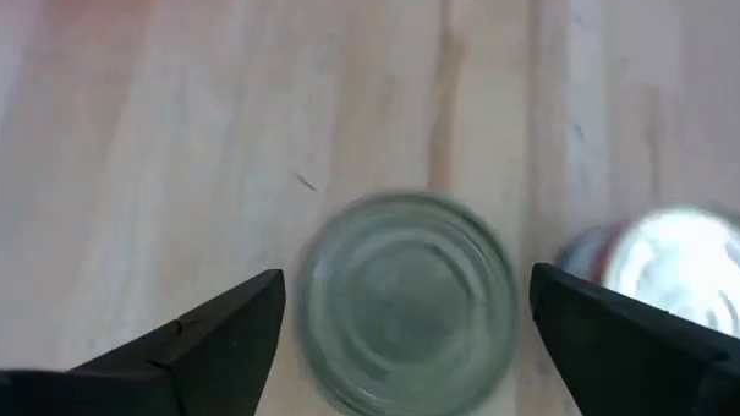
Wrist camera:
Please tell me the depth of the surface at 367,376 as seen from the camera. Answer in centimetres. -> 12.2 centimetres.
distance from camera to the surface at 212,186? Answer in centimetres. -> 17.1 centimetres.
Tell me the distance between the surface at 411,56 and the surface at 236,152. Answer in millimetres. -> 97 millimetres.
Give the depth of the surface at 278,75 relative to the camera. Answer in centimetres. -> 18.7 centimetres.
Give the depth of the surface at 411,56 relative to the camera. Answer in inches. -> 7.8 inches.
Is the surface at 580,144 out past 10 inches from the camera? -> No.
